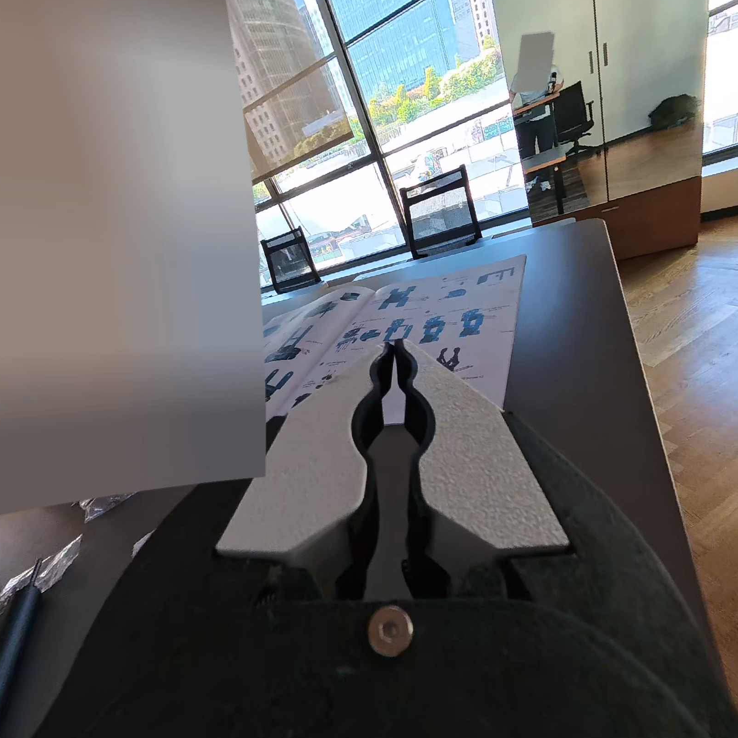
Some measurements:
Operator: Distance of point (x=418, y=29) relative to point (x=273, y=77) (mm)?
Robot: About 1302 mm.
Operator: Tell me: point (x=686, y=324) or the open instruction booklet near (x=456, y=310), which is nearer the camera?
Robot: The open instruction booklet near (x=456, y=310).
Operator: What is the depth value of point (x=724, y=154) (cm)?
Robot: About 238.0 cm.
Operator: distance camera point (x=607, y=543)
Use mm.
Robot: About 61 mm.
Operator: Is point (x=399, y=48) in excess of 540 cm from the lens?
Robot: No.
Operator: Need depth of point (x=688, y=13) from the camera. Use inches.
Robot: About 70.0 in.
